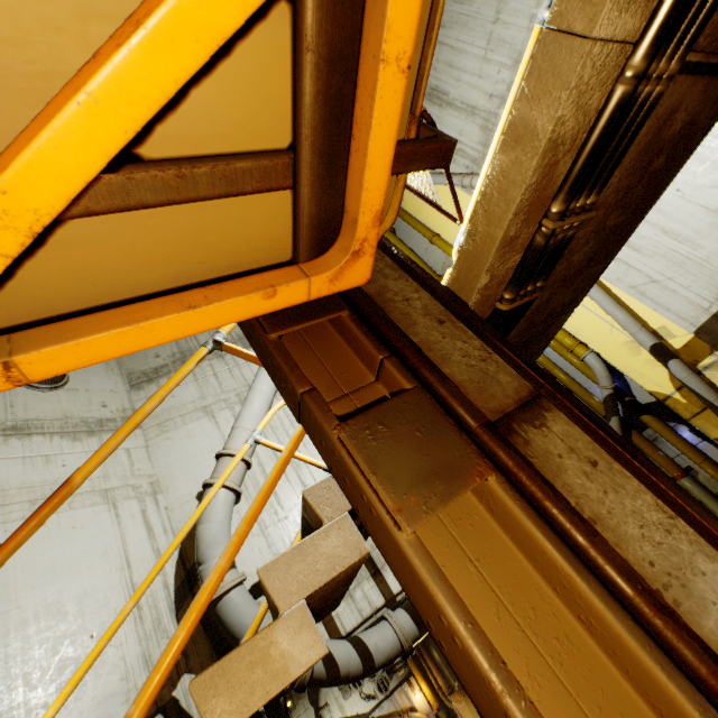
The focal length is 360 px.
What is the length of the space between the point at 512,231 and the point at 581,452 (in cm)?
116

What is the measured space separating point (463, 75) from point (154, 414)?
994 cm

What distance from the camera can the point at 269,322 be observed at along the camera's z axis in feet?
5.76

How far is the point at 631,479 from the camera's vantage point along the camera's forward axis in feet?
5.07

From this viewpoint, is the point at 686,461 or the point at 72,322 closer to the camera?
the point at 72,322

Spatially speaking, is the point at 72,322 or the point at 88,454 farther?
the point at 88,454

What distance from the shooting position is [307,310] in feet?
6.07

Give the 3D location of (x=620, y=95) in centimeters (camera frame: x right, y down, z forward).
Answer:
(114, -115, 157)

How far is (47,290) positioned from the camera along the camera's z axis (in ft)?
3.80

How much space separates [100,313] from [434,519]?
1.34 meters

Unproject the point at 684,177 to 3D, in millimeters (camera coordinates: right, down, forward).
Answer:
(4954, -2754, 5457)

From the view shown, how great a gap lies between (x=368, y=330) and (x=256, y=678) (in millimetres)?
1616

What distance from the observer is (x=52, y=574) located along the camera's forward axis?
488cm

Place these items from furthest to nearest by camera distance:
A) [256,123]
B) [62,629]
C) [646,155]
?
[62,629]
[646,155]
[256,123]

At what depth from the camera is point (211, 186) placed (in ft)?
3.38

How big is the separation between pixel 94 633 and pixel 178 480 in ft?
8.28

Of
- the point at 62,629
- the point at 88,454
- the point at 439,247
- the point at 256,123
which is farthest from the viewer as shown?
the point at 439,247

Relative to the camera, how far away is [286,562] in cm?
184

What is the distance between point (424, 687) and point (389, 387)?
2407 centimetres

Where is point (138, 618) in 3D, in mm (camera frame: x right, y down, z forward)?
(-3118, 3674, 5078)

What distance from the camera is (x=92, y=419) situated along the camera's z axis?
275 inches

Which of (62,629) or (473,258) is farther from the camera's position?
(62,629)

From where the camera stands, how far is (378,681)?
18.5 metres
